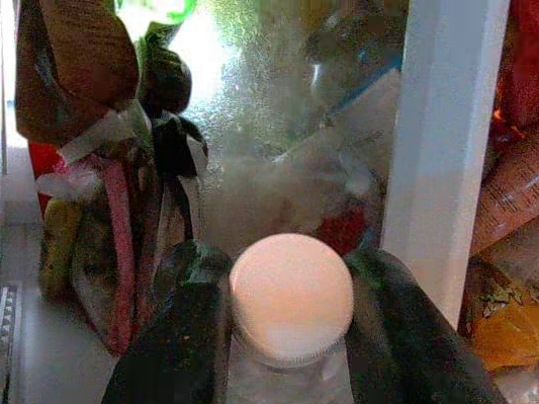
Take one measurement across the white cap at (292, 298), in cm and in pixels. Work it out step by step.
True size ≈ 2.8 cm
Endpoints: (282, 234), (304, 364)
Apparent size = √((304 - 282)² + (364 - 234)²) = 132 px
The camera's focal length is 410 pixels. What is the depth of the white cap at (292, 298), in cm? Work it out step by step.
Depth = focal length · true size / apparent size = 410 · 2.8 / 132 = 8.7 cm
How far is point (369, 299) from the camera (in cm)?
8.1
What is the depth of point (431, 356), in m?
0.062
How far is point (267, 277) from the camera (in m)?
0.089
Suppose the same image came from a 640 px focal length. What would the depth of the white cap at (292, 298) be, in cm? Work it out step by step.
Depth = focal length · true size / apparent size = 640 · 2.8 / 132 = 13.6 cm
